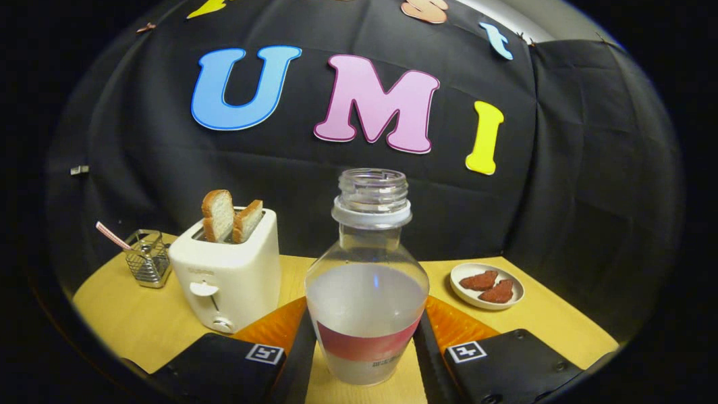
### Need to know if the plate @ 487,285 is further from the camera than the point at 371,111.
nope

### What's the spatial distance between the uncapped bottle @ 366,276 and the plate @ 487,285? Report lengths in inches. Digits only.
18.4

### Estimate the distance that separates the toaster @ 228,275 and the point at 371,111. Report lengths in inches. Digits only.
21.4

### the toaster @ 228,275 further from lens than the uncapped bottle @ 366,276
yep

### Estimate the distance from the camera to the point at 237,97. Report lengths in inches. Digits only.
18.1

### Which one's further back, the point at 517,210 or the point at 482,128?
point at 517,210

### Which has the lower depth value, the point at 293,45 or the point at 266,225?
point at 266,225

